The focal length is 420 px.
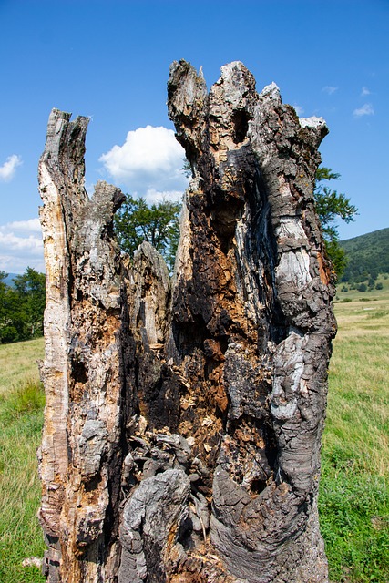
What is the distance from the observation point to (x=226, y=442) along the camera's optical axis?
2707 mm

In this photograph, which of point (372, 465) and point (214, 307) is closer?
point (214, 307)

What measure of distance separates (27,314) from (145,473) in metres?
43.4

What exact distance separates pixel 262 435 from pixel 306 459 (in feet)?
1.23

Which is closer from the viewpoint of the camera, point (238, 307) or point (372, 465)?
point (238, 307)

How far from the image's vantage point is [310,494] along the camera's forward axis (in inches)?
92.8

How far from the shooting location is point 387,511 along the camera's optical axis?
4.01 m

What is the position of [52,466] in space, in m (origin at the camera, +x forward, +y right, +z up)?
(2.64, -0.90, -1.11)

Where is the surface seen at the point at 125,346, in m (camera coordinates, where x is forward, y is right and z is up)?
(2.70, -0.45, -0.36)

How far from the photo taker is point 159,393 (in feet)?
9.49

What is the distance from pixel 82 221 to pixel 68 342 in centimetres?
77

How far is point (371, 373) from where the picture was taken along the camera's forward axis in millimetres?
9992

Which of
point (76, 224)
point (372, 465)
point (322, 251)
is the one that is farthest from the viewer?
point (372, 465)

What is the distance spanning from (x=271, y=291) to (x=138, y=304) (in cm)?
100

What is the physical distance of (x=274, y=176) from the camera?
7.28 ft

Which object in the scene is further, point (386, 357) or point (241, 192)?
point (386, 357)

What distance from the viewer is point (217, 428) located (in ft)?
9.33

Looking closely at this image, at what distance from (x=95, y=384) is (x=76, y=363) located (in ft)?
0.62

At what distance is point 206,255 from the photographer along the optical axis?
2.75 meters

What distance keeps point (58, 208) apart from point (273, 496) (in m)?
2.12

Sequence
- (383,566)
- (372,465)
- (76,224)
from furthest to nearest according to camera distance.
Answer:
(372,465) → (383,566) → (76,224)

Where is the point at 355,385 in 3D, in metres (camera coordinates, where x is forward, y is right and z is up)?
(8.89, 3.44, -2.01)

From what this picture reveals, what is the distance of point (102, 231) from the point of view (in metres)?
2.62
